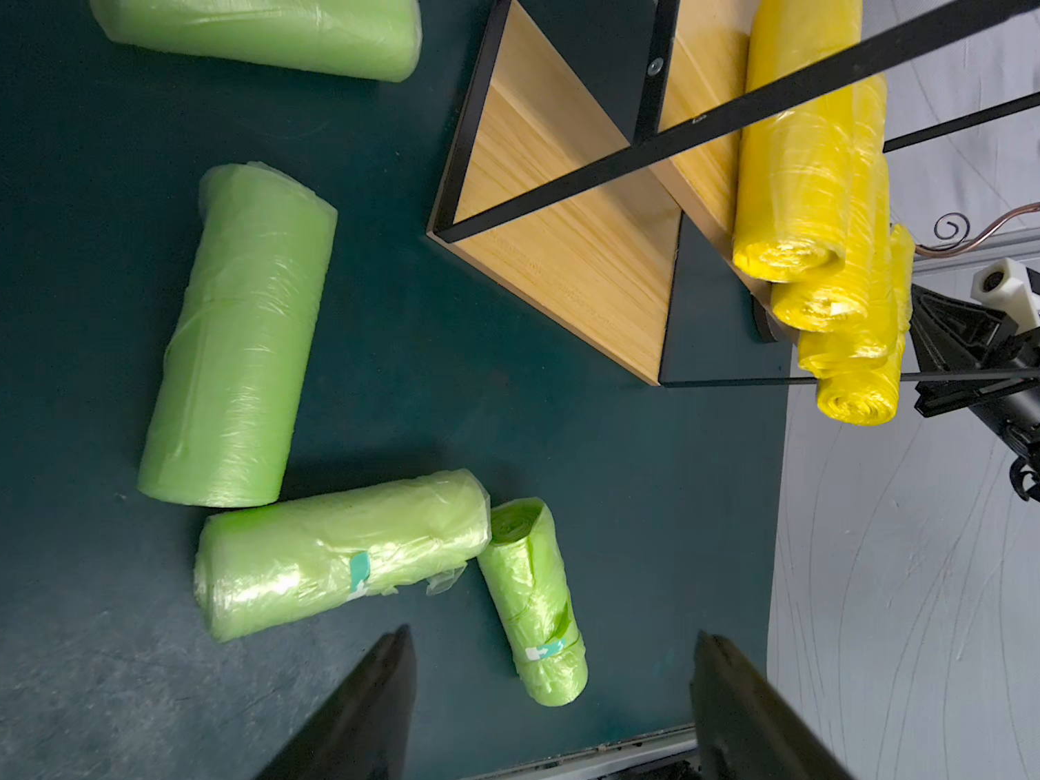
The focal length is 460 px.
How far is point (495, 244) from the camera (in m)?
0.335
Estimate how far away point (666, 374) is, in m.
0.516
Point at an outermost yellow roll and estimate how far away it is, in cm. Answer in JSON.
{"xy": [795, 159], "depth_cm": 21.2}
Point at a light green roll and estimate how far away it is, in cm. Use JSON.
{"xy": [239, 346], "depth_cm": 19.7}
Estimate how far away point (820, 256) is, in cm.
21.9
